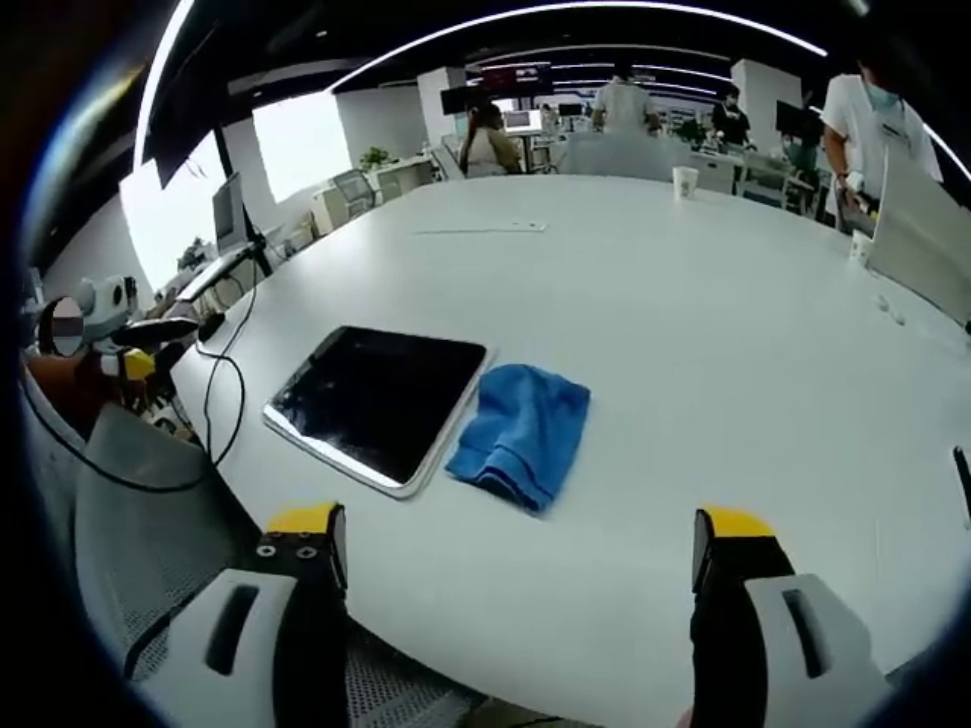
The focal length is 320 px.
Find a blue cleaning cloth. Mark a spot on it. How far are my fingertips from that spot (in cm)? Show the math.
Where the fingertips would meet: at (528, 499), depth: about 12.8 cm
Blue cleaning cloth: at (518, 448), depth: about 19.3 cm
Ahead = object depth - fingertip depth = 19.3 - 12.8 = 6.5 cm
Right of the fingertips: about -0.1 cm
Down from the fingertips: about -0.7 cm
Total distance = sqrt(ahead^2 + right^2 + down^2) = sqrt(6.5^2 + (-0.1)^2 + (-0.7)^2) = 6.5 cm
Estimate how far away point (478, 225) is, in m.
0.601
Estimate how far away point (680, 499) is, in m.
0.170
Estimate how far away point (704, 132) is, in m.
1.904
